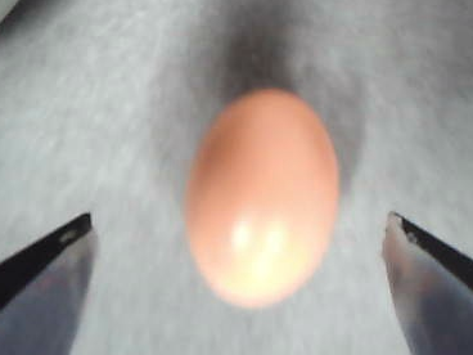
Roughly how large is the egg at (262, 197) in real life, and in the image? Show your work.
Real span ≈ 6.1 cm
Edges: (254, 308), (270, 89)
Span in the image = √((270 - 254)² + (308 - 89)²) = 220 px
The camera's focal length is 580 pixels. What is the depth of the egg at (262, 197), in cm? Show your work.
Distance from the camera = focal length · real span / span in the image = 580 · 6.1 / 220 = 16.1 cm
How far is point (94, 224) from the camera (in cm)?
19.6
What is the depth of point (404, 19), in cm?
18.0
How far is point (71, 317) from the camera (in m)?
0.114
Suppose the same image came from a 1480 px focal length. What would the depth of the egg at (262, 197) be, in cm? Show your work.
Distance from the camera = focal length · real span / span in the image = 1480 · 6.1 / 220 = 41.0 cm
